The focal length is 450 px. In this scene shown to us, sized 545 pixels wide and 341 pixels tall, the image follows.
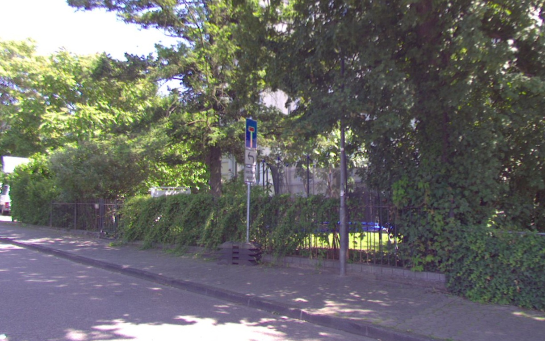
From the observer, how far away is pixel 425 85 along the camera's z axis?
21.6 feet

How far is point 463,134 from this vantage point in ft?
21.0

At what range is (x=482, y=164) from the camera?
20.6ft

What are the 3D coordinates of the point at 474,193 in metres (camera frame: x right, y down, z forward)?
(3.11, 0.34, 6.66)

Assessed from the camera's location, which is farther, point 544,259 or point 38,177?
point 38,177

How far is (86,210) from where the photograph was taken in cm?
1618

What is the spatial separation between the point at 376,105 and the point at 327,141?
7337 millimetres

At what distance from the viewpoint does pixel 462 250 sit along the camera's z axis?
6248 millimetres

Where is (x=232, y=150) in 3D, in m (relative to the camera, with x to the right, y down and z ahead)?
(-1.29, -0.63, 14.92)

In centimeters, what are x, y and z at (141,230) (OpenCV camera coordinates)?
(-364, 165, 1274)

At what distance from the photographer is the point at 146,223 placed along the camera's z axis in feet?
40.8

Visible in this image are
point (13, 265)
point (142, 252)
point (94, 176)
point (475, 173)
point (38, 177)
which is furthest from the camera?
point (38, 177)

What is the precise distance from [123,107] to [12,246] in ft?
66.9

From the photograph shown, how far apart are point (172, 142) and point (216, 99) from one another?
1.78 m

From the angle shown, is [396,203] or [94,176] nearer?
[396,203]

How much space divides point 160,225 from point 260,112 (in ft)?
22.4

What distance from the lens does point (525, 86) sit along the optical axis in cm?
626

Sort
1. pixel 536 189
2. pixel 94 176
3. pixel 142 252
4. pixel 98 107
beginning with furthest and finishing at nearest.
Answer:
pixel 98 107, pixel 94 176, pixel 142 252, pixel 536 189

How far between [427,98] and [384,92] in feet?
2.66

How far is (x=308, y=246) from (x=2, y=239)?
11.0 meters

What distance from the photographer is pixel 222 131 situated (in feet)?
42.4

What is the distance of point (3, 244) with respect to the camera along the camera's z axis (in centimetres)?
1391

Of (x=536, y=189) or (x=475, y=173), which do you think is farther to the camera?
(x=536, y=189)
